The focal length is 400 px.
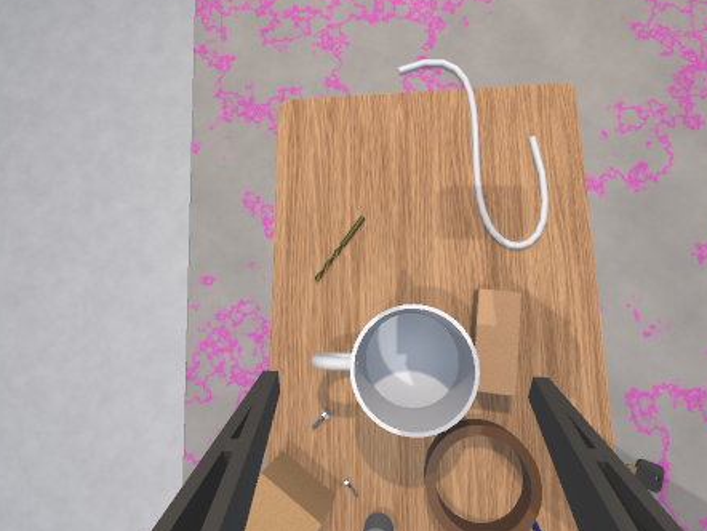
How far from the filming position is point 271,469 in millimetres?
332

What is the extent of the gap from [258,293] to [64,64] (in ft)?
4.579

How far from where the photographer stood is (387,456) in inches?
14.29

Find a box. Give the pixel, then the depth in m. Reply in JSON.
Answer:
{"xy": [496, 339], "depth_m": 0.337}

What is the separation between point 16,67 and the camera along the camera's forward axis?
4.354 ft

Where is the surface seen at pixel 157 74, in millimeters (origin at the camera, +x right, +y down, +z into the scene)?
(-606, -591, 1258)

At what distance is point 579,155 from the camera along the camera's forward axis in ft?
1.255

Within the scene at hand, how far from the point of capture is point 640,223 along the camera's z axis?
366 millimetres

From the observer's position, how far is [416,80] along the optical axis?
416 mm

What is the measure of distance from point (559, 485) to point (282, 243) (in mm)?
329

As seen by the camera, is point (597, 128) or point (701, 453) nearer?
point (701, 453)

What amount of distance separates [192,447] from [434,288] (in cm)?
27.1

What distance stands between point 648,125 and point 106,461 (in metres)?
1.339

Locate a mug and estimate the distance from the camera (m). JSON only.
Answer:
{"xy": [411, 370], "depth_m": 0.368}

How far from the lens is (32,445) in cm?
112.2

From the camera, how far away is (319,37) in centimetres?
43.8

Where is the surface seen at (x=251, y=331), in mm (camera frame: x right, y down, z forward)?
(-98, 64, 397)
